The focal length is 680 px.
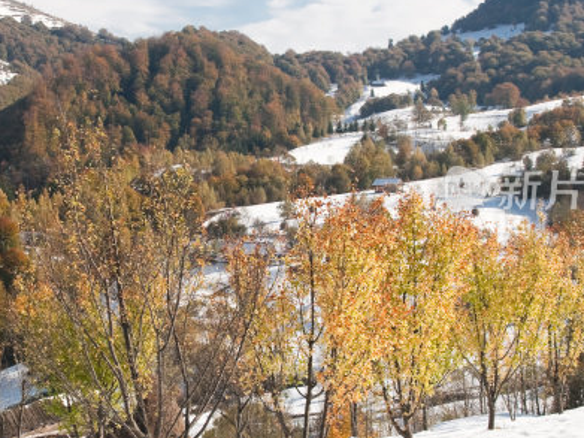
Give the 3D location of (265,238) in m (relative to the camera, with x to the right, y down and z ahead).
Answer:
(-0.62, 0.41, 14.69)

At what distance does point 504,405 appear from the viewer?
142 ft

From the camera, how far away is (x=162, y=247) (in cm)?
961

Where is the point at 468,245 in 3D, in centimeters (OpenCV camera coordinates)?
(427, 65, 1786)

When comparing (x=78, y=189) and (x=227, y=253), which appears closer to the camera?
(x=78, y=189)

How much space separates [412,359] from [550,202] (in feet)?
235

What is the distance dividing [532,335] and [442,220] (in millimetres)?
5939

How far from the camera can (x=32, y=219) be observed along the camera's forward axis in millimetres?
9128

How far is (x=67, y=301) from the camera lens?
9.58 meters

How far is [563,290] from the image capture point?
25.4m

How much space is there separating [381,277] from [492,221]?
6469 cm

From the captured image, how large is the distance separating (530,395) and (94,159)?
3752cm

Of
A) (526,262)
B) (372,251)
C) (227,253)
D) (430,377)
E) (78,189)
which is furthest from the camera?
(526,262)

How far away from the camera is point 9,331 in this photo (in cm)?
1821

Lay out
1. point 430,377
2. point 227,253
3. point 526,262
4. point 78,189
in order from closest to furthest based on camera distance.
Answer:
point 78,189 → point 227,253 → point 430,377 → point 526,262

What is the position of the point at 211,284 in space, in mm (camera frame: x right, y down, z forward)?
(-1704, 1368, 14059)

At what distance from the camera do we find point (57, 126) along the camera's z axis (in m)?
9.16

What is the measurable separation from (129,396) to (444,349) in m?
9.89

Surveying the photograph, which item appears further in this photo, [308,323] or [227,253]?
[308,323]

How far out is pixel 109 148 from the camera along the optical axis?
937cm

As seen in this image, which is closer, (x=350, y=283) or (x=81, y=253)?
(x=81, y=253)

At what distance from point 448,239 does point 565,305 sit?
9.37 m

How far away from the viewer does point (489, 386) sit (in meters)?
21.1
